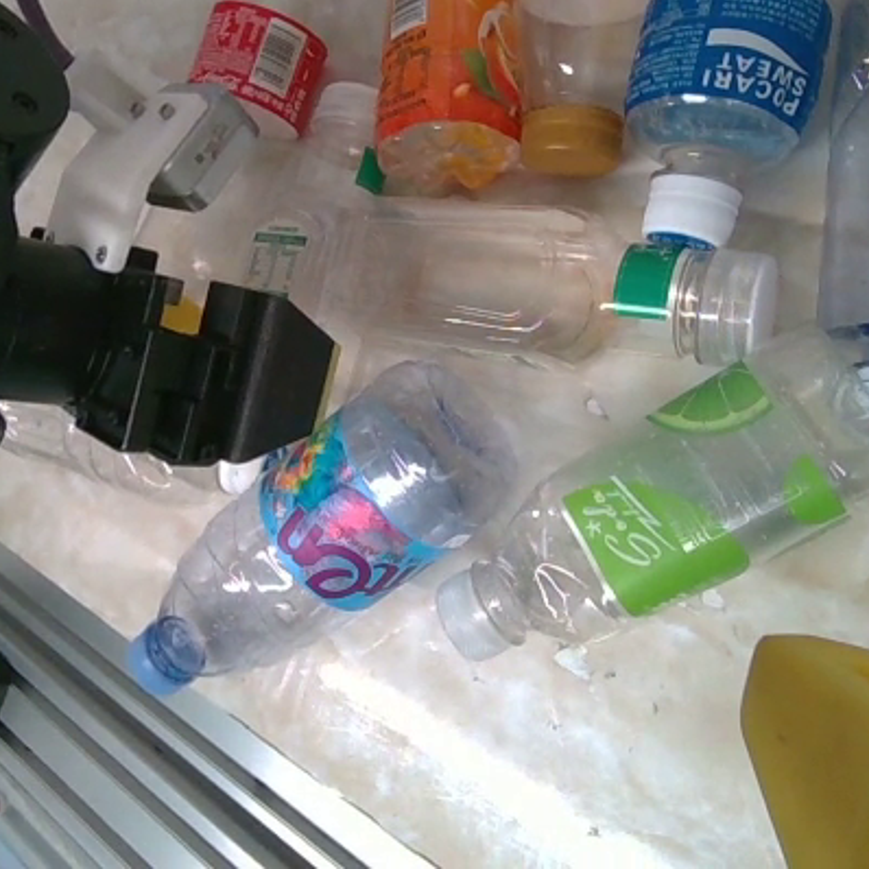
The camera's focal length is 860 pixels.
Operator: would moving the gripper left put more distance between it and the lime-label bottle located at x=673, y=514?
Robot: yep
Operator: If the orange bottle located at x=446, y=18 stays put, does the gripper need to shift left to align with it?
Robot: nope
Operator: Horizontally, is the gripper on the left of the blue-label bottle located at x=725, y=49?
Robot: yep
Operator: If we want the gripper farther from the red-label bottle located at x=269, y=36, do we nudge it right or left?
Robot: right
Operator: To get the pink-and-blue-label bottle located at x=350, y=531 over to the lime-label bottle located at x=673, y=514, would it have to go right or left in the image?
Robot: right
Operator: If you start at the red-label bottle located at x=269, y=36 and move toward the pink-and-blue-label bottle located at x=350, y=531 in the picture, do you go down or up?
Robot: down
